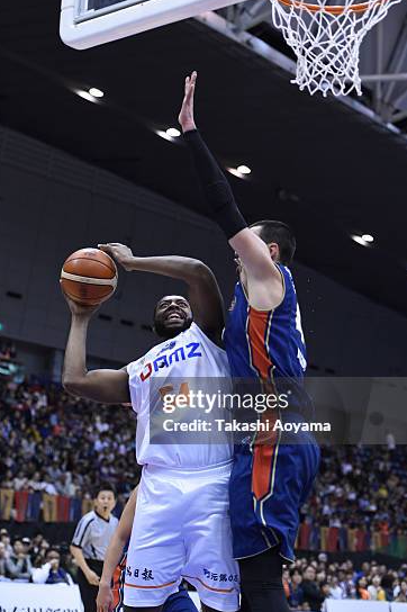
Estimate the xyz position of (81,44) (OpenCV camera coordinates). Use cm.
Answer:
(-79, -170, 631)

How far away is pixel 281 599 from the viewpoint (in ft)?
11.5

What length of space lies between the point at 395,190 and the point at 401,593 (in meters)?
8.90

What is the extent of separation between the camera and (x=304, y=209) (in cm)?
2370

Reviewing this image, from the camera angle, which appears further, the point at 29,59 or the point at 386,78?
the point at 29,59

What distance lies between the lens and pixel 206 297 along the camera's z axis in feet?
13.2

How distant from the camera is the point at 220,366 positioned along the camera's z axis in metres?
3.99

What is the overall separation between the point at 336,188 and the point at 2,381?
28.9 feet

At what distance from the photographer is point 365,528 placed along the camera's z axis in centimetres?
2439

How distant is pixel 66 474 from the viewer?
64.0 feet

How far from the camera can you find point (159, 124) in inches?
790

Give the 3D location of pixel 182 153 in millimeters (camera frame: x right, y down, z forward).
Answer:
(-465, -3403, 21747)

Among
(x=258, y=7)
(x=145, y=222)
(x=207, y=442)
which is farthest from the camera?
(x=145, y=222)

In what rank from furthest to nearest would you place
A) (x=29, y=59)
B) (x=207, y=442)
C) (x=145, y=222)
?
(x=145, y=222) → (x=29, y=59) → (x=207, y=442)

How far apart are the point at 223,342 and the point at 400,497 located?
80.1ft

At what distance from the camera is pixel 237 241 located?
358 cm

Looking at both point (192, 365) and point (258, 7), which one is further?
point (258, 7)

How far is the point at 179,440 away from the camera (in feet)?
12.8

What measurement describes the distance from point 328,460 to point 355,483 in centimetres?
98

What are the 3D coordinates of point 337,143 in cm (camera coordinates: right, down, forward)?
(262, -317, 1902)

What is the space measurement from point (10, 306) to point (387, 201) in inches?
375

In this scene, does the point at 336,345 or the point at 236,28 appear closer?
the point at 236,28

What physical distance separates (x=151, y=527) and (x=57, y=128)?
19612mm
